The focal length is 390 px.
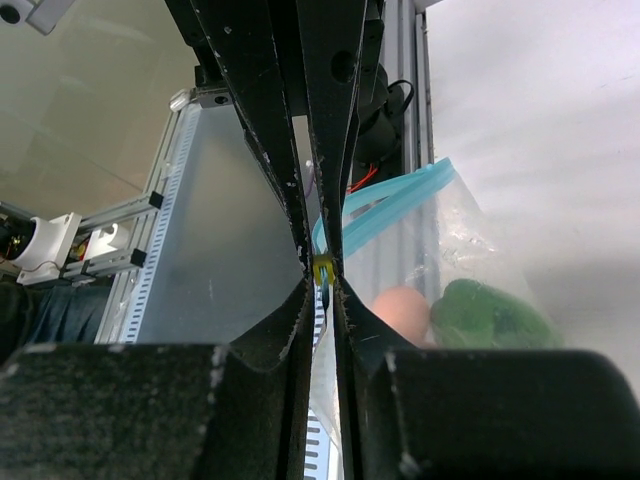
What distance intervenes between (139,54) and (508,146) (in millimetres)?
1266

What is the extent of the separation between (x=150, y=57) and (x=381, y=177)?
114.8cm

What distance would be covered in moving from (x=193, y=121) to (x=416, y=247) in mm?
592

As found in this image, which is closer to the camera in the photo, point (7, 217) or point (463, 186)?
point (463, 186)

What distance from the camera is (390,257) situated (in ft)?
1.461

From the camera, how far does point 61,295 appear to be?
0.760 meters

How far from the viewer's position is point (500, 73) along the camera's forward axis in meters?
0.465

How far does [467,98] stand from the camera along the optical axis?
0.476 metres

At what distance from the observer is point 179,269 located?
65.1 centimetres

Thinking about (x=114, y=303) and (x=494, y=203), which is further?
(x=114, y=303)

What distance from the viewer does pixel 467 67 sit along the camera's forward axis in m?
0.494

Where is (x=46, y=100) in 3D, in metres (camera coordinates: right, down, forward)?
(-0.844, -0.434, 1.172)

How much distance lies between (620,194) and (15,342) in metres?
0.962

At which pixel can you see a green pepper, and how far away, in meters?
[485,315], 0.361 meters

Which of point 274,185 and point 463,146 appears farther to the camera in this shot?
point 463,146

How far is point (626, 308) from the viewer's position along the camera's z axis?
0.313 metres

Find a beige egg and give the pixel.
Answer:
(400, 310)

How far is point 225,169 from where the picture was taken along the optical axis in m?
0.692

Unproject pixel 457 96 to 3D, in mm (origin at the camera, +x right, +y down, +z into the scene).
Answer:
(166, -184, 485)
